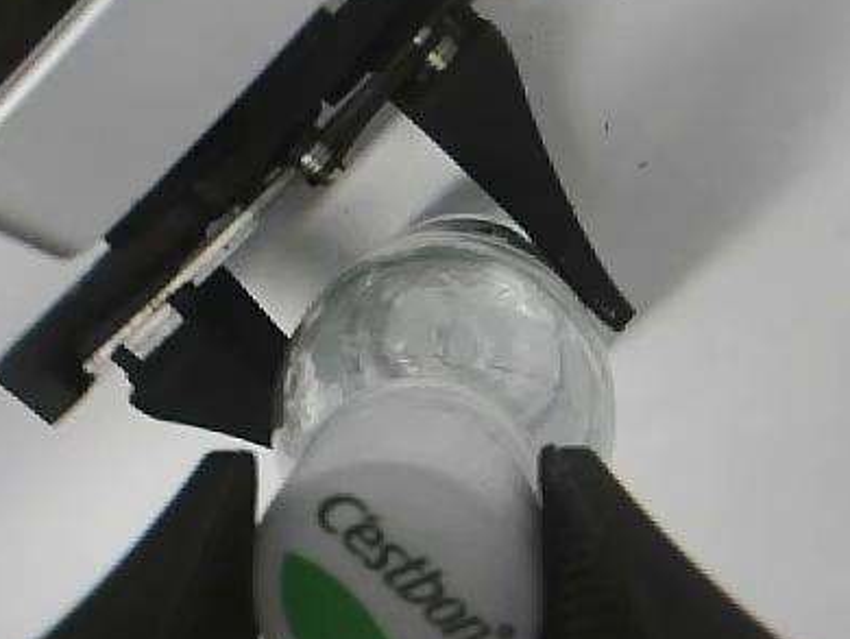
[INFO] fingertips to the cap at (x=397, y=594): 1.5 centimetres
